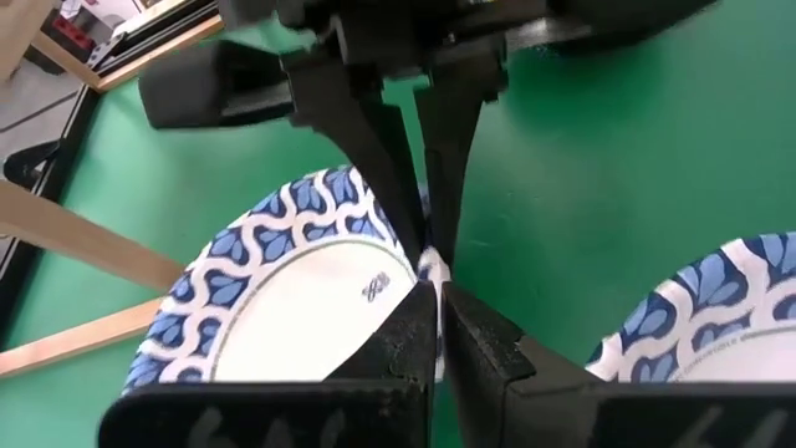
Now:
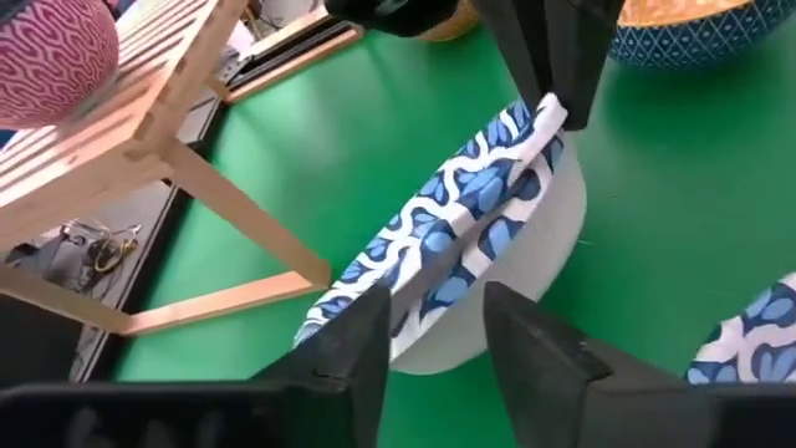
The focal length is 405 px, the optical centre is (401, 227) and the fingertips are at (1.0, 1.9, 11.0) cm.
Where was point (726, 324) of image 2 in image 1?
[607, 341]
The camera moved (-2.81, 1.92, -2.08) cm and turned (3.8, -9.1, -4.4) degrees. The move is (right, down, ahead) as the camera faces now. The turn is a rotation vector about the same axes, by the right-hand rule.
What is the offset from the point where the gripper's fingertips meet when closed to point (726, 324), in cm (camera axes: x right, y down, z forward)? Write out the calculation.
Same point in image 1: (607, 341)
Lens distortion: small
Without the rotation = (607, 341) rotated by (-3.8, 9.1, 4.4) degrees = (690, 404)
Parallax in y = 404 - 324 = 80 px
Pixels from centre = 404 - 227 = 177 px
Depth = (focal length × move down - pixels from centre × move ahead) / parallax = (405 × 1.92 - 177 × (-2.08)) / 80 = (777.6 - (-368.16)) / 80 = 1145.76 / 80 = 14.3 cm
Right of the camera ≈ 11.7 cm
Down from the camera ≈ 3.5 cm
Offset = (right, down, depth) - fingertips = (11.7, 3.5, 14.3) - (1.0, 1.9, 11.0) = (10.7, 1.6, 3.3) cm
If I closed now, would that point be between the fingertips? no
